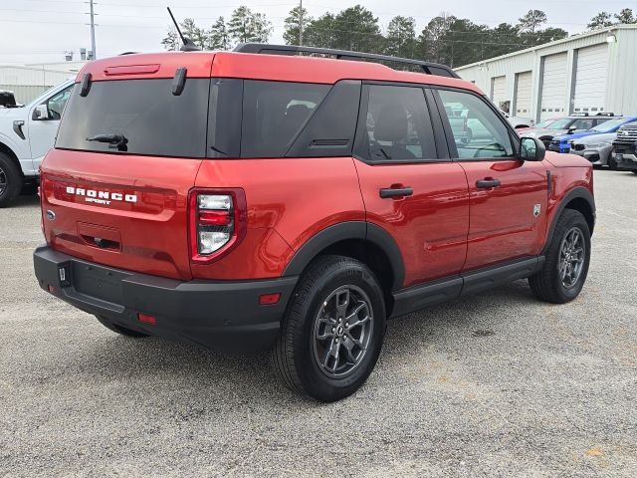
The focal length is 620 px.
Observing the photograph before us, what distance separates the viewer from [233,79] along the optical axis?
2.98m

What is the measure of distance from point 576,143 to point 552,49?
19031 millimetres

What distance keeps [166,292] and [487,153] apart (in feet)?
8.52

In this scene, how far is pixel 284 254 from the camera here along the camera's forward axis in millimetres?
3023

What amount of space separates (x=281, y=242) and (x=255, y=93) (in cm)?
75

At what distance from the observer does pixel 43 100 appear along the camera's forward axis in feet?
31.1

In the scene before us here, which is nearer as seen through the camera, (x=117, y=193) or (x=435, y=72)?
(x=117, y=193)

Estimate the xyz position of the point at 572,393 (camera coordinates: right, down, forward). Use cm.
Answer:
(146, 89, 356)

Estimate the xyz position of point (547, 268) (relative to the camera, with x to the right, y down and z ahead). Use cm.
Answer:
(188, 24, 507)

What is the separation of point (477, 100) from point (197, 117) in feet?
7.74

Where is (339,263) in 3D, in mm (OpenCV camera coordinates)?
(116, 132, 3346)

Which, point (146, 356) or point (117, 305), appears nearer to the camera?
point (117, 305)

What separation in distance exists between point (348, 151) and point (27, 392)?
2257mm

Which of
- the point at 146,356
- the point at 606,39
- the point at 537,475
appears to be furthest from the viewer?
the point at 606,39

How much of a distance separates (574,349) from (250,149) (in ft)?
8.92

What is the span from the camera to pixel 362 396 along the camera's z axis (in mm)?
3529

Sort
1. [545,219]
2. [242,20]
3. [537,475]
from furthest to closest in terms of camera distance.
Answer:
1. [242,20]
2. [545,219]
3. [537,475]

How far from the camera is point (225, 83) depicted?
2959 millimetres

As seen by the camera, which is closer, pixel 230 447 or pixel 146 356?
pixel 230 447

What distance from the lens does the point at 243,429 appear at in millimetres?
3143

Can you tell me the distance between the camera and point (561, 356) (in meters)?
4.13

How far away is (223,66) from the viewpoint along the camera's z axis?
2.97 metres

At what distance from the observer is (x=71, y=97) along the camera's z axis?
371 centimetres
